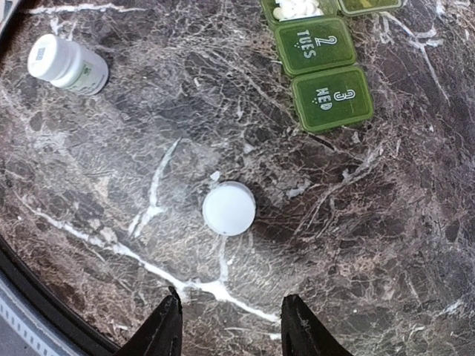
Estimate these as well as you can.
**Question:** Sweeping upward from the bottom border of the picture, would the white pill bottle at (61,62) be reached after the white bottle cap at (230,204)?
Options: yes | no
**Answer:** yes

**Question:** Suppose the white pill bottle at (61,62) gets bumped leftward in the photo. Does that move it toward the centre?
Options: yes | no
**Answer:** no

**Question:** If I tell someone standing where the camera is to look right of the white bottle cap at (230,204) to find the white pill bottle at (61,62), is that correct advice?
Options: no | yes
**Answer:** no

